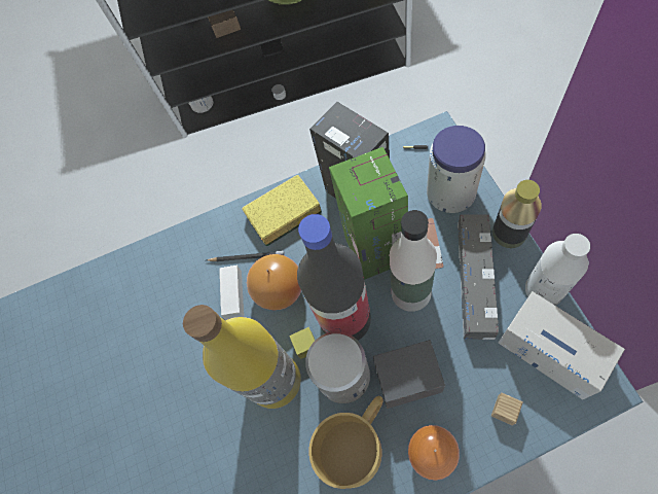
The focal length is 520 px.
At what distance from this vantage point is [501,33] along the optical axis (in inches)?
70.47

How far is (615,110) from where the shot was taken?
2.983 ft

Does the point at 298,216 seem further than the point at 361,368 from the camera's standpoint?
Yes

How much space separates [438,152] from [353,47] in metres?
1.071

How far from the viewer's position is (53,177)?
1.762 metres

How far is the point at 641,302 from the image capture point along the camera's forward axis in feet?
3.526

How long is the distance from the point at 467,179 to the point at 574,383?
0.307m

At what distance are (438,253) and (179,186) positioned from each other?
1120 mm

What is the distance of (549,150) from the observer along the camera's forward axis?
117.8cm

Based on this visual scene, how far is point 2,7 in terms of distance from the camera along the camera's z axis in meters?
2.146

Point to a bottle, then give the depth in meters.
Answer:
(332, 280), 0.560 meters

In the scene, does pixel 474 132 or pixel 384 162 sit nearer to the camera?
pixel 384 162

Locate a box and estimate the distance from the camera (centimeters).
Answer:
[370, 207], 60.6 centimeters

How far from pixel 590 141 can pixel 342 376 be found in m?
0.744

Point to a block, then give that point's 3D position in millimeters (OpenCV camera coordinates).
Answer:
(231, 292), at (-143, 68, 781)

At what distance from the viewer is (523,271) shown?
762 millimetres

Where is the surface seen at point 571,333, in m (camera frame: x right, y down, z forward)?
(0.311, 0.112, 0.644)

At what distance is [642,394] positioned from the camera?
124.9cm

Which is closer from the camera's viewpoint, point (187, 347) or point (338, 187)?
point (338, 187)

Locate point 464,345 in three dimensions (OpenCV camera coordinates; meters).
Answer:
(0.194, 0.140, 0.729)
